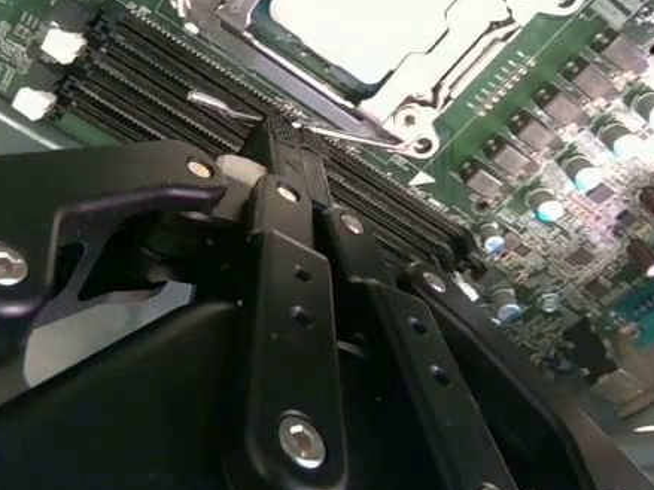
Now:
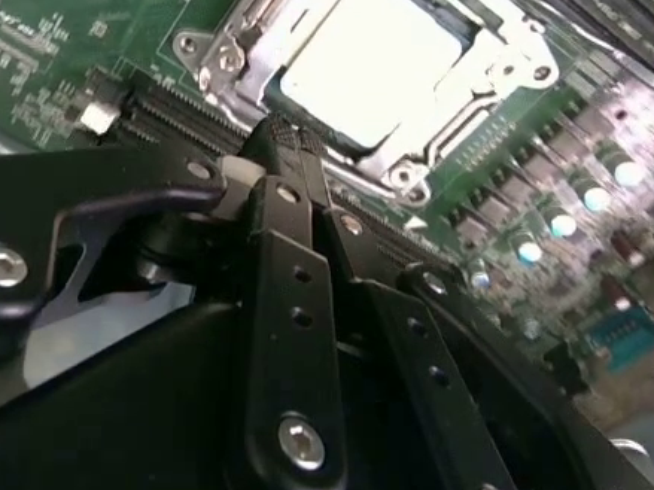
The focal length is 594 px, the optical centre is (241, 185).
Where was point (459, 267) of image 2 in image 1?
[470, 230]
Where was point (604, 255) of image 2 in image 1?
[631, 216]
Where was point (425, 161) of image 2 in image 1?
[433, 104]
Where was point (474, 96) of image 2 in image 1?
[490, 25]
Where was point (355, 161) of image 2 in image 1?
[354, 104]
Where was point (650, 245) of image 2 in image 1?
out of view
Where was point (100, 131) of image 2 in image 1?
[64, 62]
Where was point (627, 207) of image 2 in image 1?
out of view
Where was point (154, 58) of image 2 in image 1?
out of view
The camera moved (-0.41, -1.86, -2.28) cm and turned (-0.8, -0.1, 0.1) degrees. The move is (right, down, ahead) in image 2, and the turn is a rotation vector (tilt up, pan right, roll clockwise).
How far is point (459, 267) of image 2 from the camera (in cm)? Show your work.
In image 1: (470, 230)
Lens distortion: small
Without the rotation = (470, 230) rotated by (0.8, 0.1, -0.1) degrees = (471, 221)
Parallax in y = 221 − 267 = -46 px
Pixels from centre = 221 − 185 = 36 px
Depth = (focal length × move down − pixels from centre × move ahead) / parallax = (594 × (-1.86) − 36 × (-2.28)) / (-46) = (-1104.84 − (-82.08)) / (-46) = -1022.76 / (-46) = 22.2 cm
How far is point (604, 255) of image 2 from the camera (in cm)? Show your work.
In image 1: (631, 216)
Lens distortion: small
Without the rotation = (631, 216) rotated by (0.8, 0.1, -0.1) degrees = (632, 207)
Parallax in y = 207 − 255 = -48 px
Pixels from centre = 207 − 185 = 22 px
Depth = (focal length × move down − pixels from centre × move ahead) / parallax = (594 × (-1.86) − 22 × (-2.28)) / (-48) = (-1104.84 − (-50.16)) / (-48) = -1054.68 / (-48) = 22.0 cm
